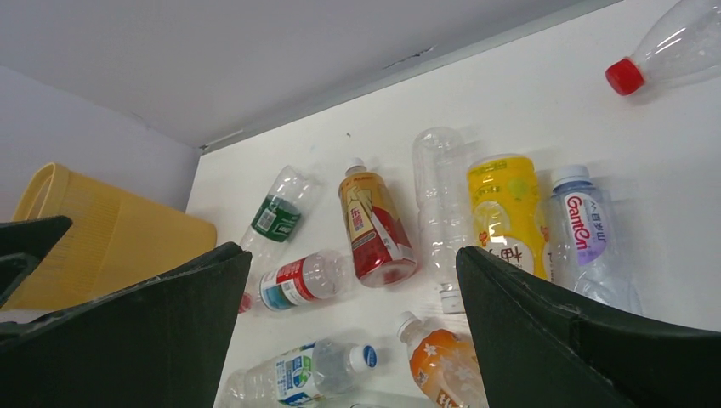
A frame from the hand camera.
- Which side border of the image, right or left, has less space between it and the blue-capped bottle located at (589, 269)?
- right
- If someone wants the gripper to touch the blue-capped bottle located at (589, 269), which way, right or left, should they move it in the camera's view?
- right
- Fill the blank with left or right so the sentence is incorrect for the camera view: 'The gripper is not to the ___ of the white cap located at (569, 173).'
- left
